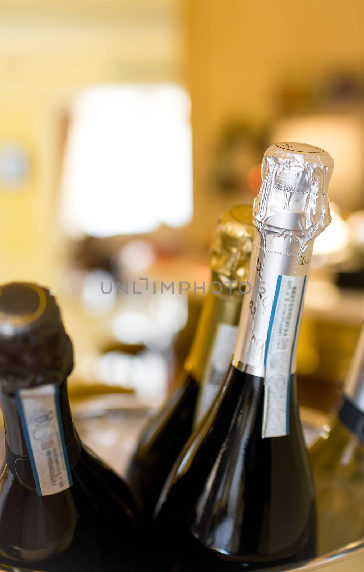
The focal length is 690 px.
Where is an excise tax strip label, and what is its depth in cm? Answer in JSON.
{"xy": [281, 353], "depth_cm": 35.8}
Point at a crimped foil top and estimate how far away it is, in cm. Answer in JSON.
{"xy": [293, 190], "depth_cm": 32.1}
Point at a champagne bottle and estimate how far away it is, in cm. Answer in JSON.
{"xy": [198, 361], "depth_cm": 45.5}
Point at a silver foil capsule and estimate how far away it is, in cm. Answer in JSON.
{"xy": [282, 238], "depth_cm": 32.7}
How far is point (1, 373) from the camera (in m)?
0.30
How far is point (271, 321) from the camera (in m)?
0.34
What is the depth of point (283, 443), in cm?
40.2
